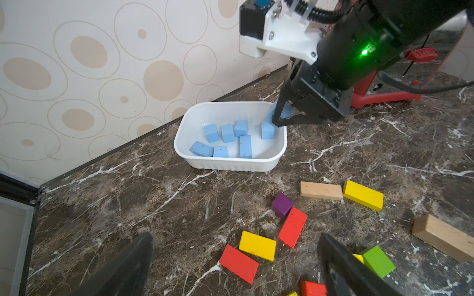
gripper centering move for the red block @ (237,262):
0.4 centimeters right and 19.3 centimeters down
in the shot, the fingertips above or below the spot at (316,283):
above
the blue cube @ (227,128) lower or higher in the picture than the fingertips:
higher
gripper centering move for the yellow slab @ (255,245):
3.5 centimeters right and 18.0 centimeters down
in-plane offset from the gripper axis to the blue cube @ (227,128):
1.8 centimeters left and 6.2 centimeters down
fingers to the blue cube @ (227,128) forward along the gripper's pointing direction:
33.1 centimeters
